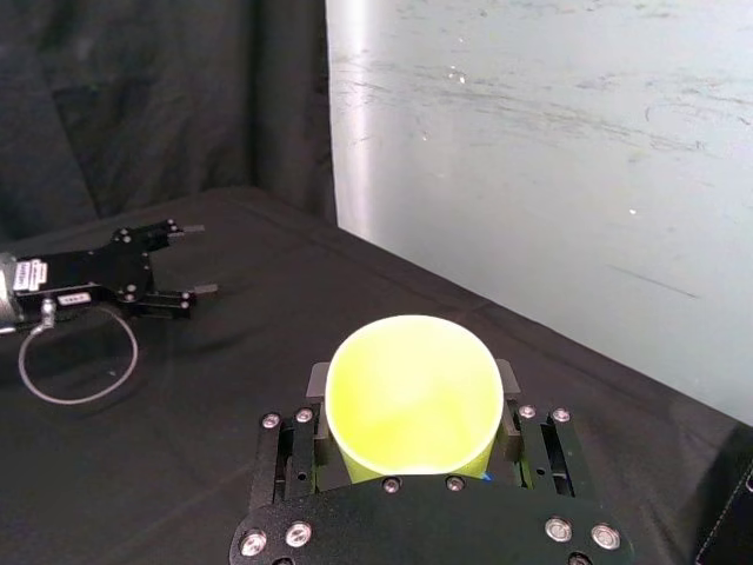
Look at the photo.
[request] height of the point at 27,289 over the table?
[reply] around 11.3 cm
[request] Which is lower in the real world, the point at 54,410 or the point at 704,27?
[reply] the point at 54,410
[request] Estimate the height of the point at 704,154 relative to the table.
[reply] around 13.2 cm
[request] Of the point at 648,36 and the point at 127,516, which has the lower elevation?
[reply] the point at 127,516
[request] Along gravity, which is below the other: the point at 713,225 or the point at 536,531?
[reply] the point at 713,225
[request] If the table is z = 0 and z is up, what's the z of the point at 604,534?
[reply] around 20.1 cm
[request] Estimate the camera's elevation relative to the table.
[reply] around 29.6 cm
